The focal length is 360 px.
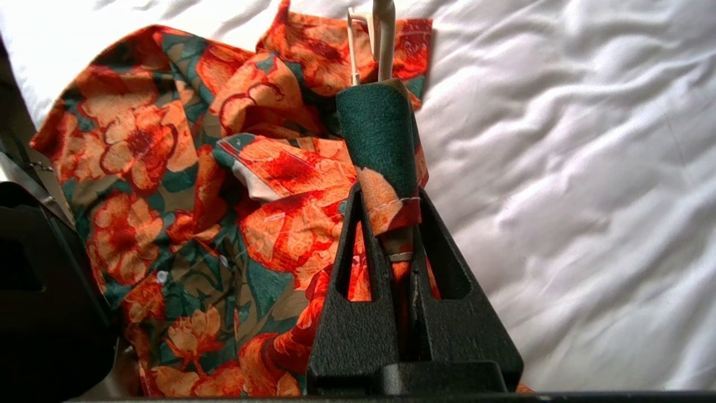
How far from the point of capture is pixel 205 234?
1.196 ft

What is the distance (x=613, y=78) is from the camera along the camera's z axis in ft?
1.06

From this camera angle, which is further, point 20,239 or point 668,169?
point 20,239

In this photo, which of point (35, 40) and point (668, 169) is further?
point (35, 40)

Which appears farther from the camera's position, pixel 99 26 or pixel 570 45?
pixel 99 26

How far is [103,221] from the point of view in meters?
0.40

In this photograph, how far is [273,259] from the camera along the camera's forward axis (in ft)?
0.73

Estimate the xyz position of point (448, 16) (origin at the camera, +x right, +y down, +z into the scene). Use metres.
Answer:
(0.092, -0.188, 0.360)

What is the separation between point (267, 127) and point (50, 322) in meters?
0.27

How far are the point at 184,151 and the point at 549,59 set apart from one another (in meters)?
0.38

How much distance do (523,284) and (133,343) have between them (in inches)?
16.21

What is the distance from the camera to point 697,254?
0.29 m

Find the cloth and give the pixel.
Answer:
[146,146]

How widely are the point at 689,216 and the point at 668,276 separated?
0.172ft

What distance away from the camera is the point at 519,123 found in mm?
331

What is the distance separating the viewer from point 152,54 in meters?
0.40

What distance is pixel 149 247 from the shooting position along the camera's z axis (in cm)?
37.9

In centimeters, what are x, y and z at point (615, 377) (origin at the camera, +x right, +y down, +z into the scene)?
(20.6, 13.9, 28.5)
